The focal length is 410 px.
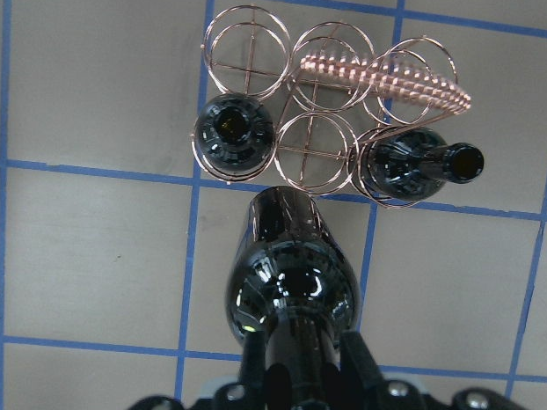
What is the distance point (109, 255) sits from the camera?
541 mm

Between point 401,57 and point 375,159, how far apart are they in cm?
19.8

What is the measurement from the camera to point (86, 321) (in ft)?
1.81

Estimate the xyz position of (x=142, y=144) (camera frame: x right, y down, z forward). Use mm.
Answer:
(-168, -77, 523)

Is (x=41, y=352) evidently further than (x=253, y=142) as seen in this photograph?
Yes

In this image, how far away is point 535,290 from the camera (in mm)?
578

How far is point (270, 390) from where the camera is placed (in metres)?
0.13

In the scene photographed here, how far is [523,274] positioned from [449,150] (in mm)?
384

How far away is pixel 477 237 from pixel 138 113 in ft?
1.57

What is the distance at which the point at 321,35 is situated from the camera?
51.3 cm

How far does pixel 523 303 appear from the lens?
0.58 metres

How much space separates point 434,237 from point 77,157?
483 mm

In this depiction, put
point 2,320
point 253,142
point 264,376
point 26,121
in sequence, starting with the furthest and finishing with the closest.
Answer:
point 2,320 → point 26,121 → point 253,142 → point 264,376

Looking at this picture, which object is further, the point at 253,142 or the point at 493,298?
the point at 493,298

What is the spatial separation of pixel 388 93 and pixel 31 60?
472mm

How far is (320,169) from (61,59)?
0.35 m

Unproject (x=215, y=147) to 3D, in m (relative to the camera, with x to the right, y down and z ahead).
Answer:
(-0.051, -0.051, 0.359)

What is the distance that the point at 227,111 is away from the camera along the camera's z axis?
0.27 meters

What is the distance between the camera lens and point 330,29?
51.3 centimetres

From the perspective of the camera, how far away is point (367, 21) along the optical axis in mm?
513

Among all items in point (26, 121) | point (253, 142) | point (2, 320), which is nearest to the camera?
point (253, 142)

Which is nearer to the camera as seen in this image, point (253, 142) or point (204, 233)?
point (253, 142)

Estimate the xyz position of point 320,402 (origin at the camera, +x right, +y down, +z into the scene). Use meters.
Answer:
(0.013, 0.056, 0.116)
